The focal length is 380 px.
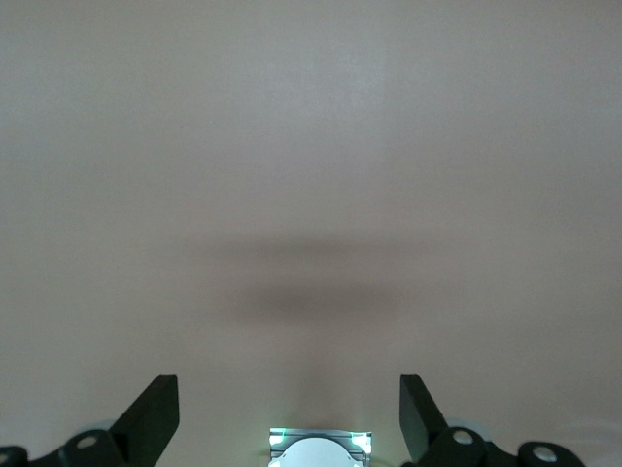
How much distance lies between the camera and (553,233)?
61.4cm

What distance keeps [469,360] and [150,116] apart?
0.68 m

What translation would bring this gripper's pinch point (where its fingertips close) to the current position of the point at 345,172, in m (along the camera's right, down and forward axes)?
(0.061, -0.166, 0.438)

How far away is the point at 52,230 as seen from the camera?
639 millimetres

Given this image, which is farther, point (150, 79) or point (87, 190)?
point (87, 190)

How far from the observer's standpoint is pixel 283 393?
702mm

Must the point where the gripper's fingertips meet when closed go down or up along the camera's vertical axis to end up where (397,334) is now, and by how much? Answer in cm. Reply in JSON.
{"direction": "down", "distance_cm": 10.8}

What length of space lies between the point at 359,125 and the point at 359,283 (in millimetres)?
259

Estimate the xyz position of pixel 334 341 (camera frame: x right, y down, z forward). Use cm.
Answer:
(3.7, 18.4, 67.3)

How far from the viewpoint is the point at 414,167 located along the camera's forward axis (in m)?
0.60

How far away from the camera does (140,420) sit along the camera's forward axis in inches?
4.63

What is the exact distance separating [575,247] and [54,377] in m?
0.96

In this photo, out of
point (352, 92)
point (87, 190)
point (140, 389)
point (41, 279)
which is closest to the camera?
point (352, 92)

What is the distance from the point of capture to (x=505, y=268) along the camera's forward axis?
63.1 centimetres

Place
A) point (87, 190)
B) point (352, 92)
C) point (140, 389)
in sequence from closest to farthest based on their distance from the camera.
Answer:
point (352, 92) → point (87, 190) → point (140, 389)

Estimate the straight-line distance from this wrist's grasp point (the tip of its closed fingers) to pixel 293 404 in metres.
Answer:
0.60

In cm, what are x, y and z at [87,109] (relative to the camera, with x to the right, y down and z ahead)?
(-35.7, -20.3, 59.0)

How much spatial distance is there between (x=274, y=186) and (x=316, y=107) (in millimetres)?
139

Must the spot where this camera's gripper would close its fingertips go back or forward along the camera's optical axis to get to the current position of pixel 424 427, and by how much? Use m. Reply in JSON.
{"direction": "back", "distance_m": 0.050}

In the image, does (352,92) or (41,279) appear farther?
(41,279)

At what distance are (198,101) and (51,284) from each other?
0.42 m

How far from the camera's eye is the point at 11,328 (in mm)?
685

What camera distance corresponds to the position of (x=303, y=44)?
1.831 feet

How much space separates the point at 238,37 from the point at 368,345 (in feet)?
1.79

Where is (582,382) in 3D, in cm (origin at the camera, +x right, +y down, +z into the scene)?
(48.7, 26.3, 67.7)

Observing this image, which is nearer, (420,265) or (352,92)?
(352,92)

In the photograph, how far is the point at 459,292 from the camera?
644mm
